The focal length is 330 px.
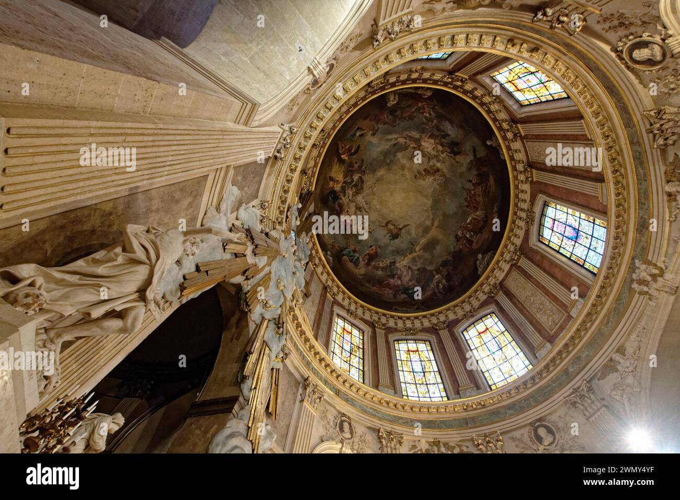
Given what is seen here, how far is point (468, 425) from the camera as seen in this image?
1022cm

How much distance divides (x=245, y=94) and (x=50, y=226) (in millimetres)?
3060

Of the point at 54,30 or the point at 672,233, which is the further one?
the point at 672,233

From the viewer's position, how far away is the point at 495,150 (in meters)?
13.4

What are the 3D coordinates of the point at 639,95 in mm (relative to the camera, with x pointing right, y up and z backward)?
(6803, 3511, -7410)

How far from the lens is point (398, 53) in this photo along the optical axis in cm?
730

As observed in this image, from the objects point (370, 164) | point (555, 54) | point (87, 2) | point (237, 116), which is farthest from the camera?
point (370, 164)

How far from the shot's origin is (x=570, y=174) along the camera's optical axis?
10.6 metres

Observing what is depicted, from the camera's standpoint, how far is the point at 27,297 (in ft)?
8.29

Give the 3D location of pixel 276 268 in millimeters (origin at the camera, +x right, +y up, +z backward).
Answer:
(-1502, -427, -7711)

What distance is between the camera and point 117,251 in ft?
11.6

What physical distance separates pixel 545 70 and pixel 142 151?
919 centimetres

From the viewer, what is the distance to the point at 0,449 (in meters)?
2.11

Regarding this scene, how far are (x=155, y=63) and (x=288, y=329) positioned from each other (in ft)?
21.8

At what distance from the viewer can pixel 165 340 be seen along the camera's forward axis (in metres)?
7.27

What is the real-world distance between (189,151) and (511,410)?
36.7ft

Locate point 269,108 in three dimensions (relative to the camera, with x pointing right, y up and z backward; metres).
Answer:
(-1.23, 2.46, -5.64)

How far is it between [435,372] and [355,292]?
15.3 feet

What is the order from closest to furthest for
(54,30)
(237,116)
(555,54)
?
(54,30), (237,116), (555,54)

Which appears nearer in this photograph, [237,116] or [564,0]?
[237,116]

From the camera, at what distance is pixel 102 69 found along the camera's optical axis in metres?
2.96

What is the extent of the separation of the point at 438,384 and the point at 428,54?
1071 cm

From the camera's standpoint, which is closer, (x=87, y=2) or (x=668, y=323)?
(x=87, y=2)
